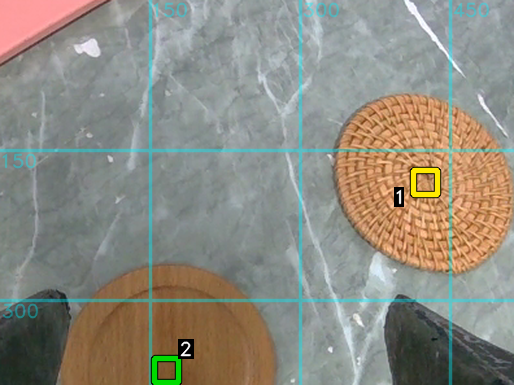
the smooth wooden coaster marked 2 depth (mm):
238
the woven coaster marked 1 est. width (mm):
100
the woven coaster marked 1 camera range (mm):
288
